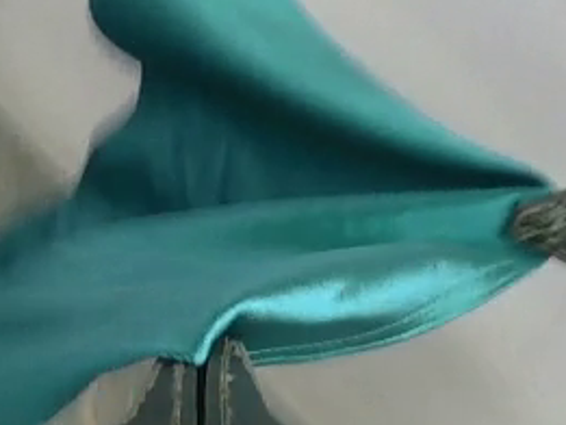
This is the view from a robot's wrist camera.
In this picture, how far from the camera is the spot at pixel x=423, y=345 (centimetres)?
78
What's the depth to the spot at pixel x=406, y=94 (centimetres)?
69
Distance of the spot at pixel x=194, y=404 from the lens (centimetres)?
11
How far away from the viewer does the spot at pixel x=37, y=3 sit (centimetres)?
81
Is it more than 30 centimetres from the camera to the spot at pixel x=499, y=341?
Yes
What depth does the camera see the spot at pixel x=5, y=200 at (centimetres)?
77
From the viewpoint of this shot, is the spot at pixel x=517, y=389 under 90 centimetres away?
Yes
what's the real distance the spot at pixel x=423, y=345 to the spot at pixel x=406, y=94
[centimetres]
23
